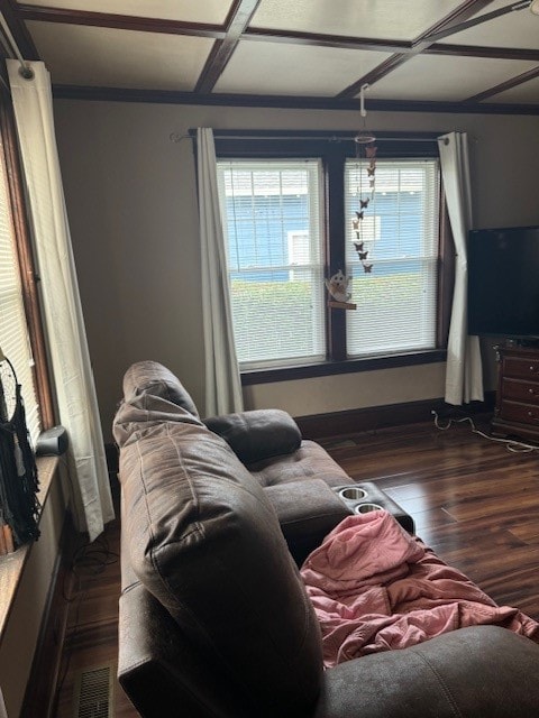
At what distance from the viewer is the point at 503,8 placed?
1.98m

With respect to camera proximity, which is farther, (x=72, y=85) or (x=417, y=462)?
(x=417, y=462)

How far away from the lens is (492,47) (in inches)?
101

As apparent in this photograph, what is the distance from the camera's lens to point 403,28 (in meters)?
2.29

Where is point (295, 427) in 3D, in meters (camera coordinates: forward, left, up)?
(2.62, -0.15, -0.38)

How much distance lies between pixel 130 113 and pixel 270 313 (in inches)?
64.5

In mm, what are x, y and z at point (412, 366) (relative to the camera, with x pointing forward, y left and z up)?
(4043, -1219, -62)

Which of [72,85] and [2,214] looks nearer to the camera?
[2,214]

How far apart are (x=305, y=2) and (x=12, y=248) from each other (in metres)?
1.70

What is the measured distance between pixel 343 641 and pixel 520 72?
343 cm

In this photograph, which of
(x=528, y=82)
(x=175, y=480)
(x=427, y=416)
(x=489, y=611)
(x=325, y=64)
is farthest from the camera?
(x=427, y=416)

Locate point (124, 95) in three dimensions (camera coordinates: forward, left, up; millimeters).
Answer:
(3010, 922, 1669)

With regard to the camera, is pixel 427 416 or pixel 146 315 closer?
pixel 146 315

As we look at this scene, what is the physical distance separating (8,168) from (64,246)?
0.45 meters

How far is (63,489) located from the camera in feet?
8.06

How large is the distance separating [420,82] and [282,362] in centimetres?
215

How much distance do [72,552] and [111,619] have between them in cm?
54

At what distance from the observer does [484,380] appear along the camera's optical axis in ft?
14.0

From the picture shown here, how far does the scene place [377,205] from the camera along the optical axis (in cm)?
372

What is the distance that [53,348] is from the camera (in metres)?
2.35

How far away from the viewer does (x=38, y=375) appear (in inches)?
96.1

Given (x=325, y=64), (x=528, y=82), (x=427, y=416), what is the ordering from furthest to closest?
(x=427, y=416), (x=528, y=82), (x=325, y=64)

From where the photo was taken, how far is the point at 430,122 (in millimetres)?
3723
